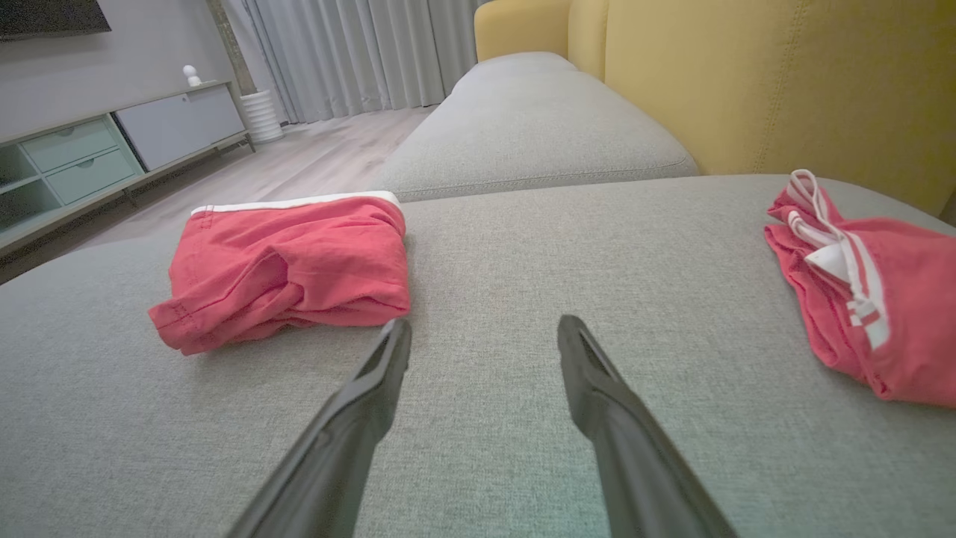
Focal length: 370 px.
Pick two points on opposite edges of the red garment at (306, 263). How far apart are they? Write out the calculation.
Real size: about 14.7 cm
Edges: (172, 284), (403, 248)
Apparent size = sqrt((403 - 172)^2 + (284 - 248)^2) = 234 px
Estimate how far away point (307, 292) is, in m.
0.204
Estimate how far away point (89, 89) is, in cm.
186.9
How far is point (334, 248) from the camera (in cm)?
20.8
